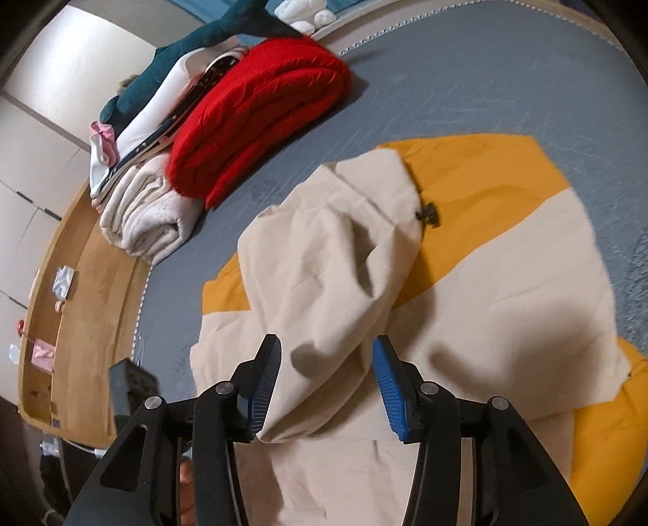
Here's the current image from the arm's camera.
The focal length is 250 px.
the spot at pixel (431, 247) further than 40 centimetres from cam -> no
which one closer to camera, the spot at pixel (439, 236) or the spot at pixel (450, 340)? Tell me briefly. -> Should be the spot at pixel (450, 340).
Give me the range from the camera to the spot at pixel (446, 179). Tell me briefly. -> 22.5 centimetres, roughly.
